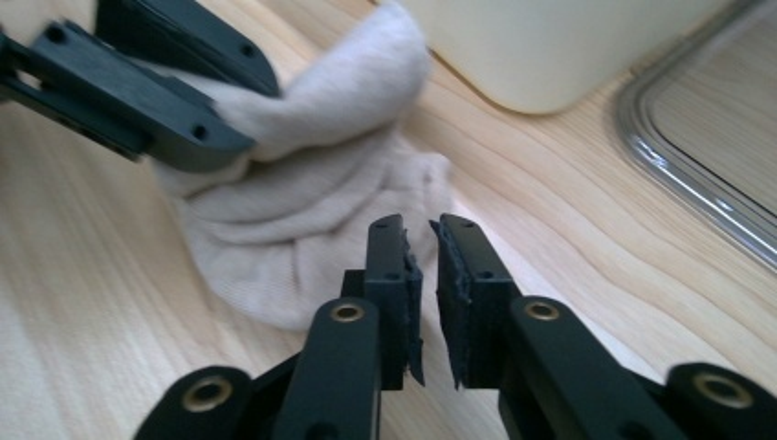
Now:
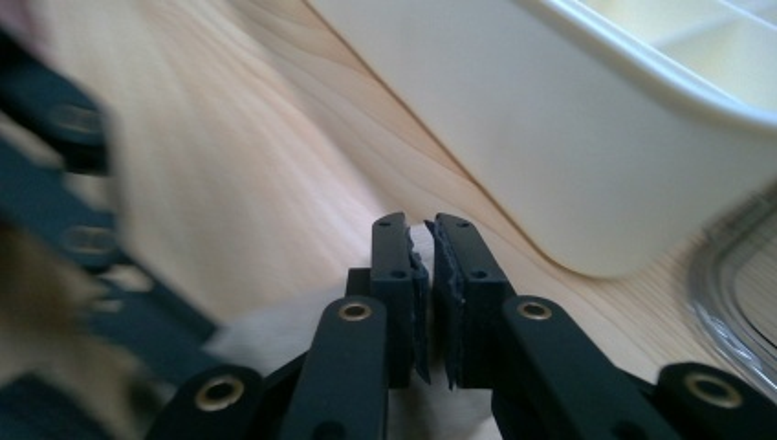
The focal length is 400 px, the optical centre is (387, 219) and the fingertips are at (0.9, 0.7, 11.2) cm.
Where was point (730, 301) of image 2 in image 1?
[648, 122]
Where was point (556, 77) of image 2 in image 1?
out of view
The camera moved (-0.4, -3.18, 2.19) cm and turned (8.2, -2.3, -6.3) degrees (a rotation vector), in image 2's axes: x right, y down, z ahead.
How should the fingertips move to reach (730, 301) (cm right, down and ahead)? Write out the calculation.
In image 1: (648, 122)
Lens distortion: small
With the camera's turn undone = (648, 122) rotated by (-8.2, 2.3, 6.3) degrees = (672, 209)
Disparity in y = 209 − 301 = -92 px
Pixels from centre = 209 − 219 = -10 px
Depth = (focal length × move down − pixels from centre × move ahead) / disparity = (400 × (-3.18) − (-10) × 2.19) / (-92) = (-1272 − (-21.9)) / (-92) = -1250.1 / (-92) = 13.6 cm
Right of the camera = (x − centre x) × depth / focal length = (730 − 387) × 13.6 / 400 = 11.7 cm
Down from the camera = (y − centre y) × depth / focal length = (301 − 219) × 13.6 / 400 = 2.8 cm
Offset = (right, down, depth) − fingertips = (11.7, 2.8, 13.6) − (0.9, 0.7, 11.2) = (10.8, 2.1, 2.4) cm
Between the fingers? no
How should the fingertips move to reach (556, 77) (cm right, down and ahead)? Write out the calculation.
In image 1: out of view, so can't triangulate
Depth by eye ≈ 10.4 cm
Right of the camera = (x − centre x) × depth / focal length = (556 − 387) × 10.4 / 400 = 4.4 cm
Down from the camera = (y − centre y) × depth / focal length = (77 − 219) × 10.4 / 400 = -3.7 cm
Offset = (right, down, depth) − fingertips = (4.4, -3.7, 10.4) − (0.9, 0.7, 11.2) = (3.5, -4.4, -0.8) cm
Between the fingers? no
